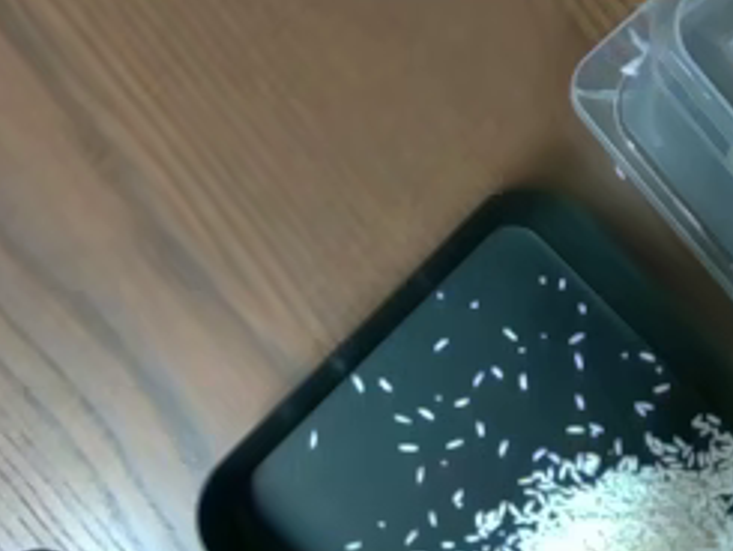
Depth to the point at (441, 4), please. (in cm) Round it.
42 centimeters

What's the range from the camera to the point at (333, 118) in cm? Round it.
41 centimeters

depth from camera for the point at (142, 142)
(in cm) Round it.
41 centimeters

What's the depth of the point at (471, 486) in this frame in cm? Round it.
39 centimeters

